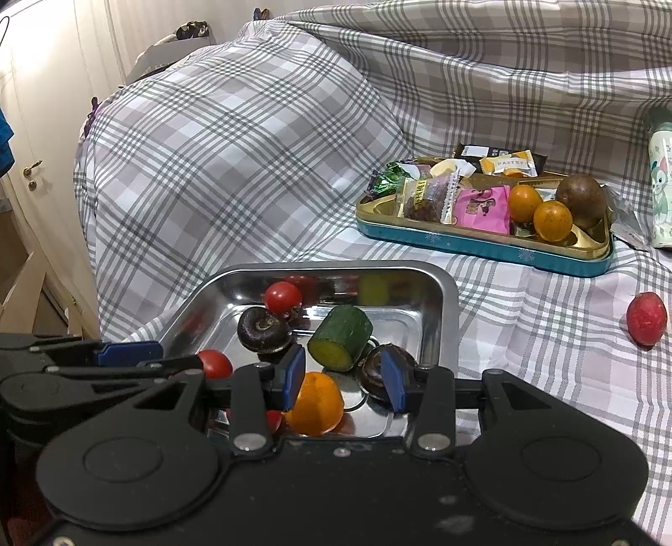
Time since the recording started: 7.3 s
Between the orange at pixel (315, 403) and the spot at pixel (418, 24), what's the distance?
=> 49.6 cm
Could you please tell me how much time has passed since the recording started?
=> 7.3 seconds
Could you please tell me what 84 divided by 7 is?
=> It is 12
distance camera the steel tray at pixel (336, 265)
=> 28.0 cm
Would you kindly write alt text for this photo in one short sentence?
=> A black robot gripper reaches toward a metal tray of produce on a plaid cloth.
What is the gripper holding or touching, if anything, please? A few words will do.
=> It doesn't appear to hold anything
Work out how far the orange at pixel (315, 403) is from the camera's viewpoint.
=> 16.9 cm
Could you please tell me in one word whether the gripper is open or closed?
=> Open
